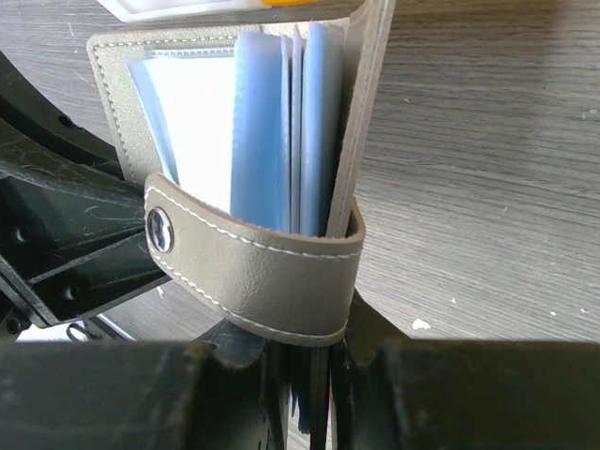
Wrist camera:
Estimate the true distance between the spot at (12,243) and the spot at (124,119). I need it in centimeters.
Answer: 5.9 cm
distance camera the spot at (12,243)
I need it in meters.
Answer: 0.145 m
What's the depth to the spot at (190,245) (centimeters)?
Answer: 8.1 cm
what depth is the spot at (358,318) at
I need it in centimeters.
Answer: 9.1 cm
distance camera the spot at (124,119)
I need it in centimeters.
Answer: 14.2 cm
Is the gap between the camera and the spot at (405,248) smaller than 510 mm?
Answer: yes
